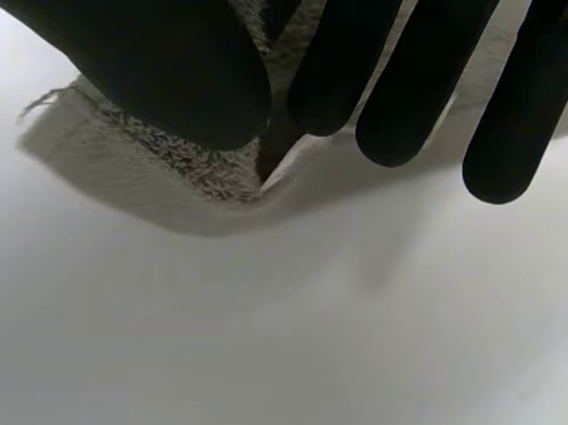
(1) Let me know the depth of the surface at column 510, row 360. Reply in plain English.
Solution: Depth: 20.3 centimetres.
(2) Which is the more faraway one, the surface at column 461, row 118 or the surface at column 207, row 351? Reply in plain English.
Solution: The surface at column 461, row 118 is the more distant one.
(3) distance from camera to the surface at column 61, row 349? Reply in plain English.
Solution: That's 17.6 centimetres.
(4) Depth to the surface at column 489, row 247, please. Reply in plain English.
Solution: Somewhere near 21.0 centimetres.
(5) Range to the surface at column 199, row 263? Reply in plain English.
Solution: Its depth is about 18.8 centimetres.
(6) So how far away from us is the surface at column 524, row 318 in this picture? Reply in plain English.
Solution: I'd estimate 20.7 centimetres.
